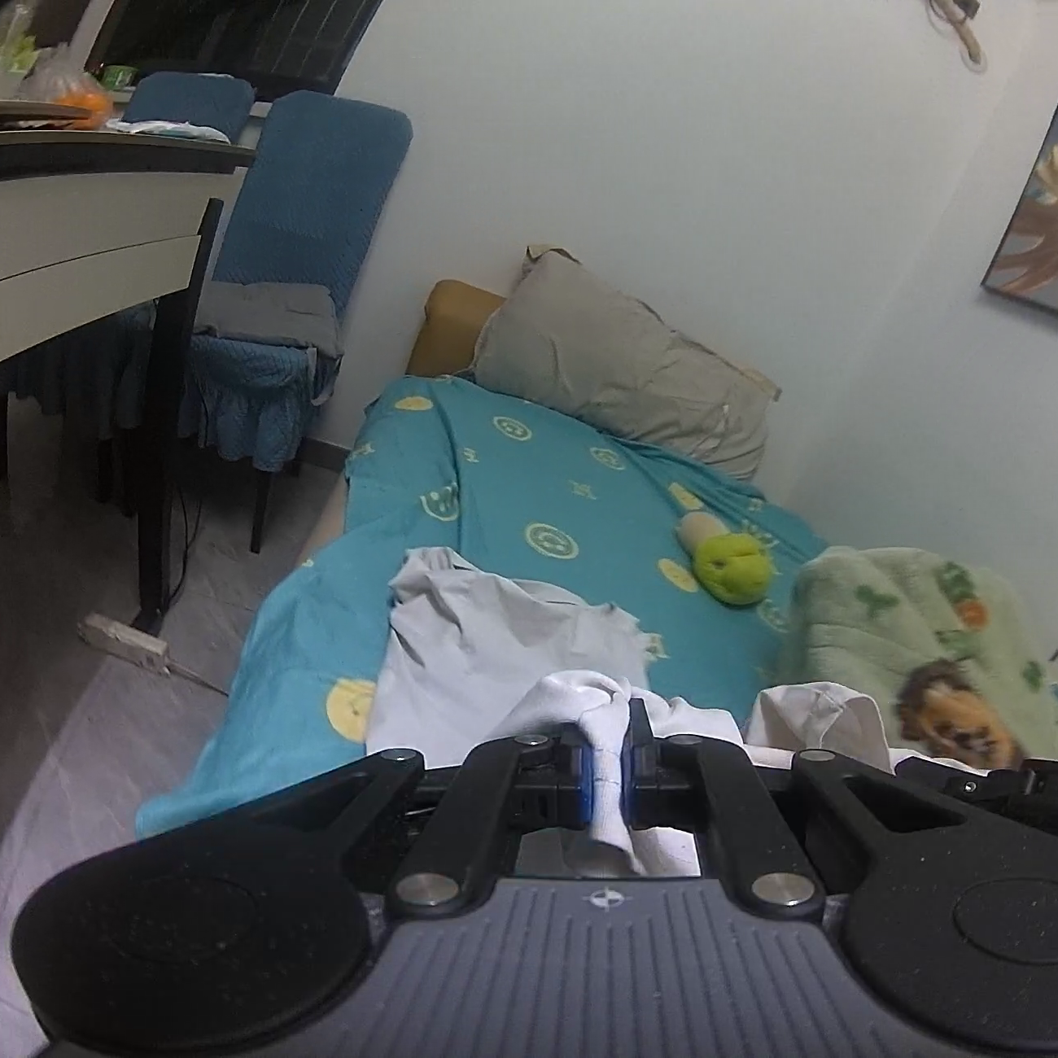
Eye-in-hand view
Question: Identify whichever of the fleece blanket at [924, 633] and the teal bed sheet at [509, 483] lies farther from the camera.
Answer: The teal bed sheet, it's more distant.

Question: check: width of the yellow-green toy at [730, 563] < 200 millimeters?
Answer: yep

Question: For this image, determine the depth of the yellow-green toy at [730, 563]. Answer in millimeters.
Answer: It's 913 millimeters away.

